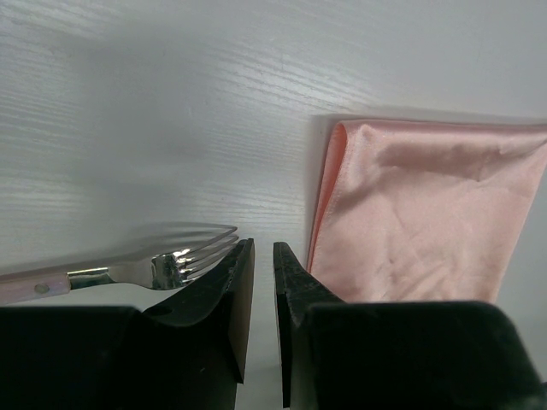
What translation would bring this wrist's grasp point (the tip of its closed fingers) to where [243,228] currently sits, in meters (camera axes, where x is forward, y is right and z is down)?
(0.074, -0.016, -0.004)

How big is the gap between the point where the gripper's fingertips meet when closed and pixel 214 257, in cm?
7.8

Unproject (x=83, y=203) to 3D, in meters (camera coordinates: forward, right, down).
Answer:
(0.178, -0.104, -0.003)

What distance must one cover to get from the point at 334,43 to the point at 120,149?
5.48 inches

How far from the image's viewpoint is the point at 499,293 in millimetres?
396

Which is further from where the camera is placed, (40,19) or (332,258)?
(332,258)

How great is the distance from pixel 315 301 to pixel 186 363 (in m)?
0.036

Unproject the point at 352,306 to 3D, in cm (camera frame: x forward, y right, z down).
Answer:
(3.5, 0.8, 1.0)

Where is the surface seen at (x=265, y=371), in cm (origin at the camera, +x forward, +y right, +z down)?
(28.5, -0.9, 13.9)

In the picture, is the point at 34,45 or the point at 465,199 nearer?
the point at 34,45

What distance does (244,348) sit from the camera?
0.383ft

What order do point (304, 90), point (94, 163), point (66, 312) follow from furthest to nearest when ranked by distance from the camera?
point (304, 90) → point (94, 163) → point (66, 312)

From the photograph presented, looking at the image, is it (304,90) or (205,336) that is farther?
(304,90)

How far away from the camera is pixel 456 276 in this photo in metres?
0.343

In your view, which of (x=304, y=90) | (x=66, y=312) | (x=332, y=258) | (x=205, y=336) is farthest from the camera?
(x=332, y=258)

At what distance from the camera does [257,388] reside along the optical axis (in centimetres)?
28.9

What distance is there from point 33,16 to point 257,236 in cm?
16.3

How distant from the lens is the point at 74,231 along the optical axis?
0.597 ft

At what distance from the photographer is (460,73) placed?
249 mm

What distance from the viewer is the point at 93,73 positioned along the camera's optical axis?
0.159m

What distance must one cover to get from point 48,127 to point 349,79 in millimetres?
173

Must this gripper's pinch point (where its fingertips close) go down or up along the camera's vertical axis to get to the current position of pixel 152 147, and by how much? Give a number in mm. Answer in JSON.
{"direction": "up", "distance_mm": 50}

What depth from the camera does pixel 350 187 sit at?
0.803 ft

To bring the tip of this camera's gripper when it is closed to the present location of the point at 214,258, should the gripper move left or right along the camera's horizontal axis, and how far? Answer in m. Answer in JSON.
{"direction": "left", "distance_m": 0.034}

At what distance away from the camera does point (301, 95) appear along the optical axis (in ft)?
0.674

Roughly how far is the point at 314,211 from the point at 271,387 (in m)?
0.169

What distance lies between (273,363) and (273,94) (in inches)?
8.62
